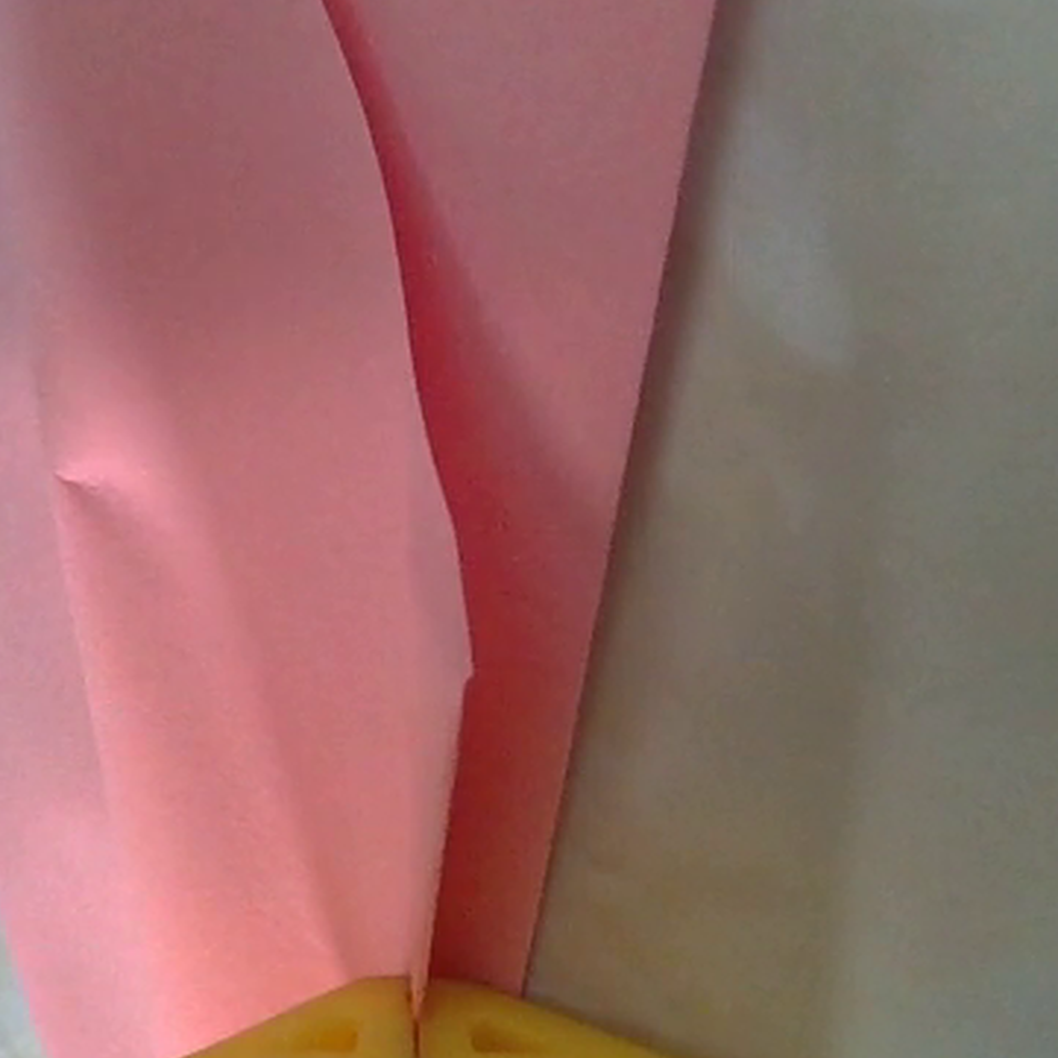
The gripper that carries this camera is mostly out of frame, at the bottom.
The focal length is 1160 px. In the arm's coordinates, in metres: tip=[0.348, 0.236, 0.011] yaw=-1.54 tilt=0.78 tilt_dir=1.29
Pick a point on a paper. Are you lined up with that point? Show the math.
Paper: at (291, 183)
Where the gripper would land if lowered straight down: (430, 1029)
Error right in the picture ≈ -0.008 m
Error up in the picture ≈ 0.066 m
Picture right, in the arm's axes = (cos(yaw), sin(yaw)) = (cos(-1.54), sin(-1.54)) = (0.031, -1.000)
Picture up, in the arm's axes = (-sin(yaw), cos(yaw)) = (1.000, 0.031)
Move = error right * picture right + error up * picture up = -0.008 * (0.031, -1.000) + 0.066 * (1.000, 0.031) = (0.066, 0.010) m
Target = tip + move = (0.348, 0.236) + (0.066, 0.010) = (0.414, 0.246) m
Distance to move = sqrt(0.066^2 + 0.010^2) = 0.067 m
Lined up (within 0.02 m)? 0.067 >= 0.02, so no
